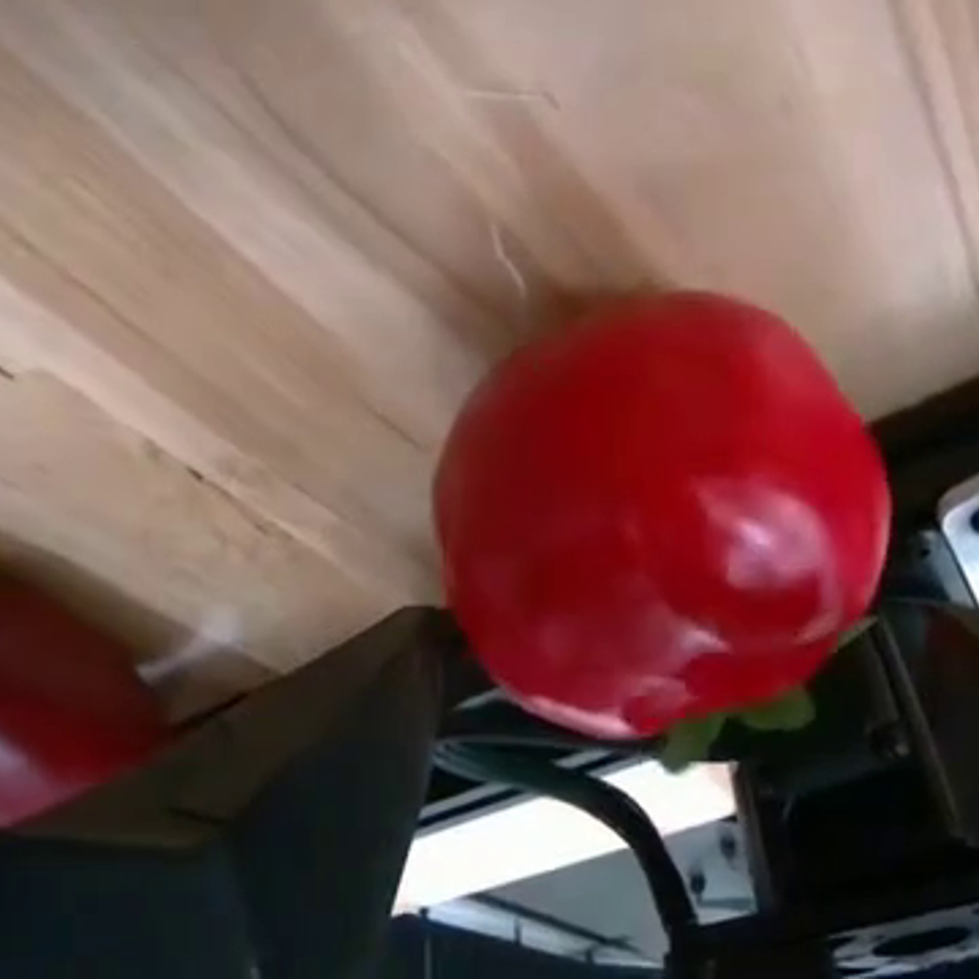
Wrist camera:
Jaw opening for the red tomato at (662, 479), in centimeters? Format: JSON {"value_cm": 6}
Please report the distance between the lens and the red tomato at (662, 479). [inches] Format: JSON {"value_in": 4}
